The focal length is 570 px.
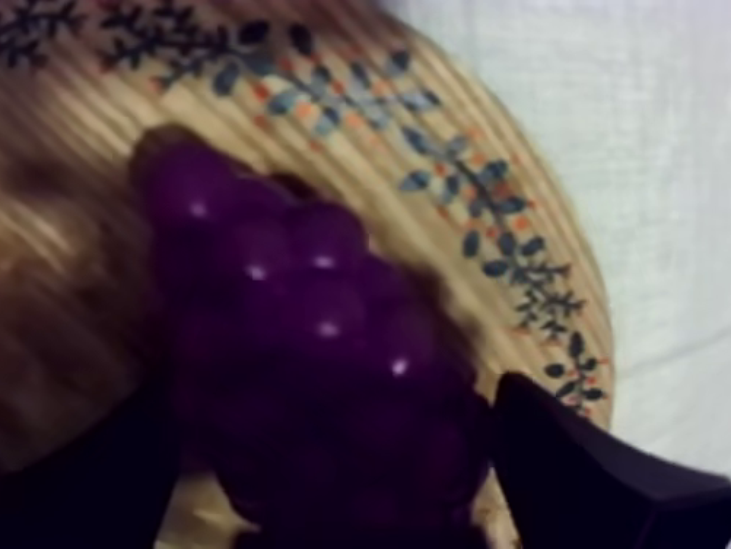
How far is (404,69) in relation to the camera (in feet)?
0.429

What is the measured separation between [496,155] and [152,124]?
87mm

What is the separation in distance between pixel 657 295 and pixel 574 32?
102mm

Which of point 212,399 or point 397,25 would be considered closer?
point 212,399

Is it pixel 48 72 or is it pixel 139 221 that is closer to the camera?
pixel 48 72

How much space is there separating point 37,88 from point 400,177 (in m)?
0.091

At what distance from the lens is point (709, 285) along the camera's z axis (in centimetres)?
20.6

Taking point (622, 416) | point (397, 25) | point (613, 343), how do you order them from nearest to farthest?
point (397, 25) → point (613, 343) → point (622, 416)

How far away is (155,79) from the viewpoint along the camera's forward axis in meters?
0.116

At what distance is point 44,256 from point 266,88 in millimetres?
69

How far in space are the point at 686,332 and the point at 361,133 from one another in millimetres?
164

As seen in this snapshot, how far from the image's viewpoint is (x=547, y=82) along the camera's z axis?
0.157 metres

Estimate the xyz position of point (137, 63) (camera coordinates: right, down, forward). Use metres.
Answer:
(-0.051, -0.048, 0.114)

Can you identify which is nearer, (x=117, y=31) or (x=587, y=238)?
(x=117, y=31)

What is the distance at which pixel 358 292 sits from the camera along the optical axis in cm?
10.7

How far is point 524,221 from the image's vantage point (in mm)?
153

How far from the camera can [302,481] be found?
107mm

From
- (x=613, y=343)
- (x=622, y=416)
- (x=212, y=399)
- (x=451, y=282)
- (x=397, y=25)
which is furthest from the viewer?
(x=622, y=416)

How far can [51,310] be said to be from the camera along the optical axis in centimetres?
12.8

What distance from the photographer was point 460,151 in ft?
0.464

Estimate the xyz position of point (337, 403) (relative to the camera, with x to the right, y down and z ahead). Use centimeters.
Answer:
(-0.5, 2.4, 10.5)

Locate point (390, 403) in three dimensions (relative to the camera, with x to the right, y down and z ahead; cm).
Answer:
(0.5, 2.5, 10.7)

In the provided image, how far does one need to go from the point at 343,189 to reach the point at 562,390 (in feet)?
0.324
